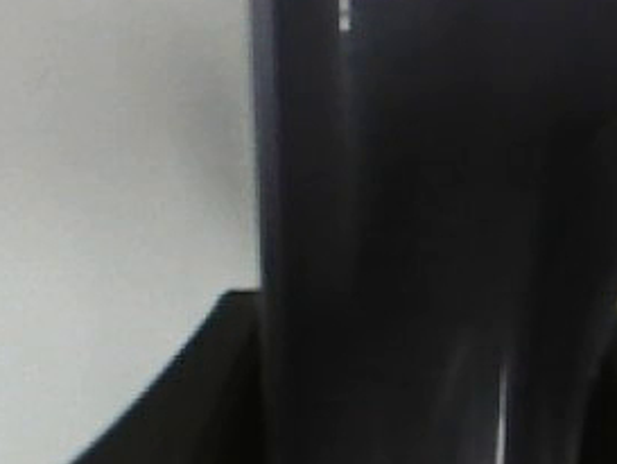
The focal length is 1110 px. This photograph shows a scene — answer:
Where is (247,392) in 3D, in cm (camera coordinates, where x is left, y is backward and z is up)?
(0.5, -10.1, -1.4)

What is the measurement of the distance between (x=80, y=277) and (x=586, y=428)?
0.270 feet

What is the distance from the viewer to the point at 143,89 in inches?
5.76

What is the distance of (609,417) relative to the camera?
0.094 meters

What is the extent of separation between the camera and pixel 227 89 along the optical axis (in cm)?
14.5

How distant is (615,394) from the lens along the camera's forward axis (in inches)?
3.74

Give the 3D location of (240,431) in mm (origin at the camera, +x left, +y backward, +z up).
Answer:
(6, -98, -16)

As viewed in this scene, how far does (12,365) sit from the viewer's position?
168 millimetres

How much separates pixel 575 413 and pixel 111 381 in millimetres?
80

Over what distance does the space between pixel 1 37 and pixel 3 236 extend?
2.9cm

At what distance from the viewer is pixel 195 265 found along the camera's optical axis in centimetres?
15.7

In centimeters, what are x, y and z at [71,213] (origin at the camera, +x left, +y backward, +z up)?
(3.2, -15.6, 0.3)

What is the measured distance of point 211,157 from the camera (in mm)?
150

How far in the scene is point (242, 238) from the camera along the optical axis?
155 millimetres

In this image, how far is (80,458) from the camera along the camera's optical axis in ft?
0.291
